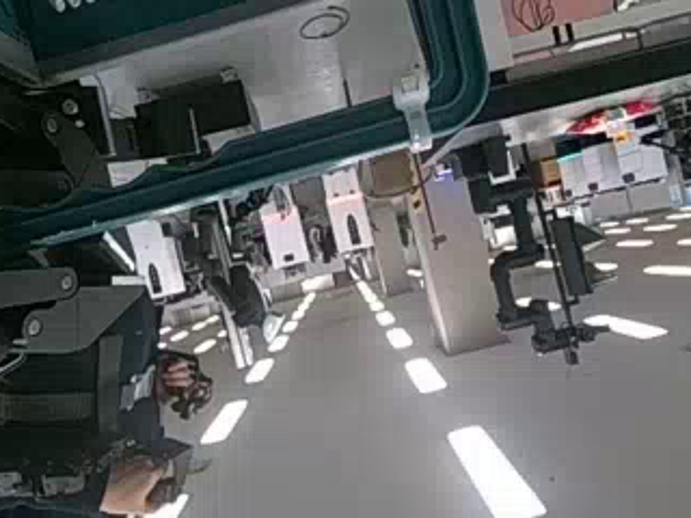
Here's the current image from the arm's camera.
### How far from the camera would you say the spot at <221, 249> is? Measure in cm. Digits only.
244.5

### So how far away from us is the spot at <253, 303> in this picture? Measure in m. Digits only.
2.462

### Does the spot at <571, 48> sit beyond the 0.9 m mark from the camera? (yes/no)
yes

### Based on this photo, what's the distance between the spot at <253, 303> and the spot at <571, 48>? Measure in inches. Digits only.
70.3

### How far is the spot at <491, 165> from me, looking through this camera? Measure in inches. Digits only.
62.4

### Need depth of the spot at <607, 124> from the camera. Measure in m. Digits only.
1.735

